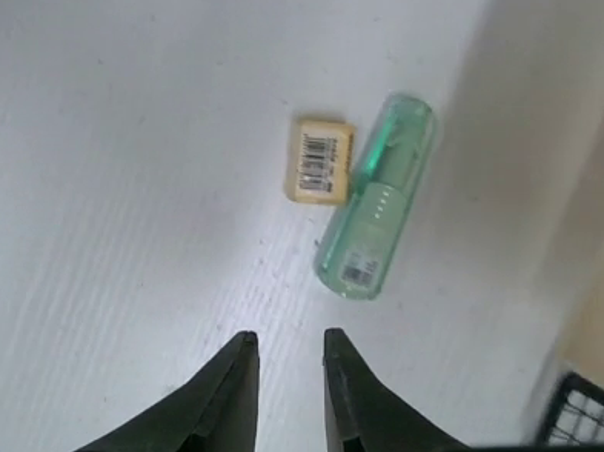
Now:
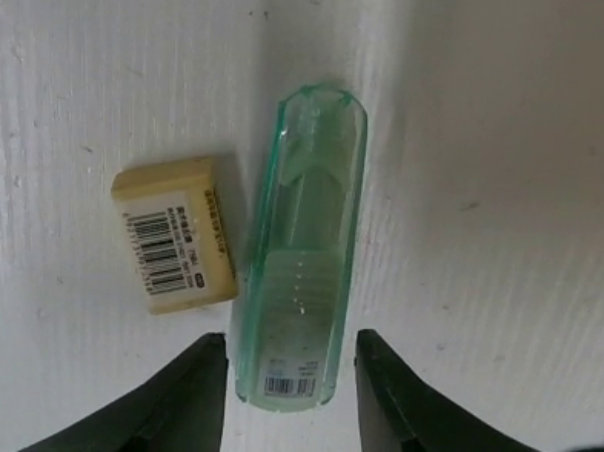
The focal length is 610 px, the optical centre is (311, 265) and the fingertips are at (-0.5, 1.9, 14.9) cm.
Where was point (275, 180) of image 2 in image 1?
[383, 141]
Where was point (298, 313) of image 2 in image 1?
[376, 224]
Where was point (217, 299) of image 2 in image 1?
[334, 202]
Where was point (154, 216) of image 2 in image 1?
[319, 139]
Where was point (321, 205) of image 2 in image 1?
[403, 164]
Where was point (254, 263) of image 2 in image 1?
[358, 190]
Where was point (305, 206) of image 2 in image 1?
[394, 162]
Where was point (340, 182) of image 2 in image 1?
[416, 152]
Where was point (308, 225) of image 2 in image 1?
[393, 173]
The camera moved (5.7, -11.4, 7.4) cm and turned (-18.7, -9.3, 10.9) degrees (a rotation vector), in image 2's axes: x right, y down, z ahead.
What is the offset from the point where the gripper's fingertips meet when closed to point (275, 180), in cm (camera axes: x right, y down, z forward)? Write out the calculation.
Same point in image 1: (383, 141)
Lens distortion: small
Without the rotation = (383, 141) rotated by (18.7, 9.3, -10.9) degrees = (453, -122)
Disparity in y = -122 - 180 = -302 px
Pixels from centre = -122 - 265 = -387 px
Depth = (focal length * move down - pixels from centre * move ahead) / disparity = (610 * (-11.4) - (-387) * 7.4) / (-302) = (-6954 - (-2863.8)) / (-302) = -4090.2 / (-302) = 13.5 cm
Right of the camera = (x - centre x) * depth / focal length = (275 - 311) * 13.5 / 610 = -0.8 cm
Down from the camera = (y - centre y) * depth / focal length = (180 - 265) * 13.5 / 610 = -1.9 cm
From the fingertips = (right, down, depth) - fingertips = (-0.8, -1.9, 13.5) - (-0.5, 1.9, 14.9) = (-0.3, -3.8, -1.4) cm
Would closing now pinch that exact spot? no
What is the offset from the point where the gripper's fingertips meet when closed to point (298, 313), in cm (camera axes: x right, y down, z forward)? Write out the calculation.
Same point in image 1: (376, 224)
Lens distortion: small
Without the rotation = (376, 224) rotated by (18.7, 9.3, -10.9) degrees = (459, -16)
Disparity in y = -16 - 313 = -329 px
Pixels from centre = -16 - 265 = -281 px
Depth = (focal length * move down - pixels from centre * move ahead) / disparity = (610 * (-11.4) - (-281) * 7.4) / (-329) = (-6954 - (-2079.4)) / (-329) = -4874.6 / (-329) = 14.8 cm
Right of the camera = (x - centre x) * depth / focal length = (298 - 311) * 14.8 / 610 = -0.3 cm
Down from the camera = (y - centre y) * depth / focal length = (313 - 265) * 14.8 / 610 = 1.2 cm
From the fingertips = (right, down, depth) - fingertips = (-0.3, 1.2, 14.8) - (-0.5, 1.9, 14.9) = (0.2, -0.7, -0.1) cm
Would closing now pinch that exact spot? maybe
